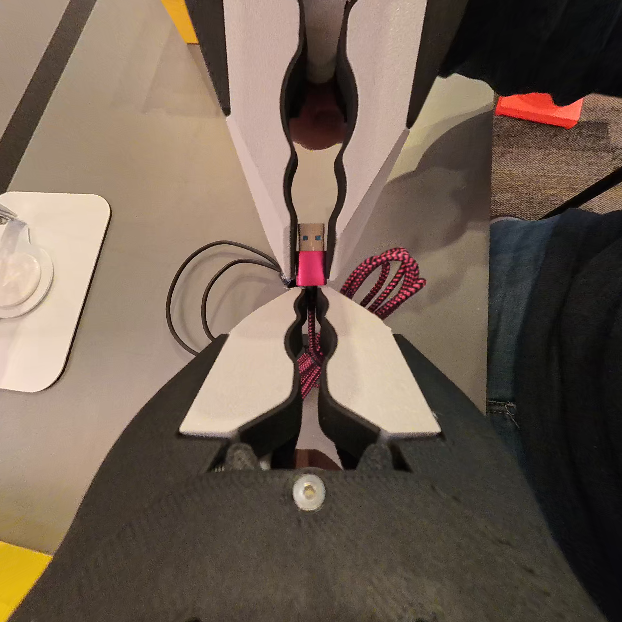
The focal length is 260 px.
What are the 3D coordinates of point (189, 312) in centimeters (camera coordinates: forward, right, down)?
(26.9, -12.6, 0.2)

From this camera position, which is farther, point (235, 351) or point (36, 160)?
point (36, 160)

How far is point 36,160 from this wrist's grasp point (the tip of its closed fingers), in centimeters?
44.3

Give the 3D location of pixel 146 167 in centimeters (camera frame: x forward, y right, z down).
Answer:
(31.6, -20.0, -17.4)

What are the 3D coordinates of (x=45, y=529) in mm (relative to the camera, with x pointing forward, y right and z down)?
(236, -240, 197)

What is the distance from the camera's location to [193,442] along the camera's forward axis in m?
0.061

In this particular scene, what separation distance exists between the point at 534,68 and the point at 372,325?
0.815 feet

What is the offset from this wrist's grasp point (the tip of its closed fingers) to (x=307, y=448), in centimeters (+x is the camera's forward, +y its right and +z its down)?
(8.6, -0.3, 13.1)

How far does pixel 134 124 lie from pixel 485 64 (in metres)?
0.384

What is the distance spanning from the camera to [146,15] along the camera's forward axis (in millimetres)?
377

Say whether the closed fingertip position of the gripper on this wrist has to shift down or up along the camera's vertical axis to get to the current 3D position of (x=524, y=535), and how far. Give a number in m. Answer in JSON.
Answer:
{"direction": "down", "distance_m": 0.050}

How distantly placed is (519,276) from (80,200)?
19.83 inches

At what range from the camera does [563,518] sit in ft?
0.644

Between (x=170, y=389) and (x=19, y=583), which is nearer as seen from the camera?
(x=170, y=389)

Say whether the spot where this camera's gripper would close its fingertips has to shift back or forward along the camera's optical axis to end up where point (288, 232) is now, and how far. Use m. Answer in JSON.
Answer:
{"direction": "back", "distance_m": 0.036}

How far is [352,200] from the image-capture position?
10.2 centimetres

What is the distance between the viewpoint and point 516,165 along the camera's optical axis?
39.90 inches

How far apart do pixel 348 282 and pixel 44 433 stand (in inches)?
13.14

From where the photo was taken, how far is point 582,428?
191 millimetres

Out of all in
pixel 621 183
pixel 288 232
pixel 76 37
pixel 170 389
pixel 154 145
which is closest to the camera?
pixel 170 389

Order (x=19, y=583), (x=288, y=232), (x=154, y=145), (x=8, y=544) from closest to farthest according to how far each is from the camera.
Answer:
(x=288, y=232) → (x=19, y=583) → (x=8, y=544) → (x=154, y=145)

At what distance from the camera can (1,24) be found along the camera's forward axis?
0.406 meters

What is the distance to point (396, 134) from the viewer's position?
3.74 inches

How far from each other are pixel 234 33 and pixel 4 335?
37.9 centimetres

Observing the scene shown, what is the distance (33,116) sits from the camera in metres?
0.355

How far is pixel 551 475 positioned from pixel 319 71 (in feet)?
1.030

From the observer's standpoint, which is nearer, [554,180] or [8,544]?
[8,544]
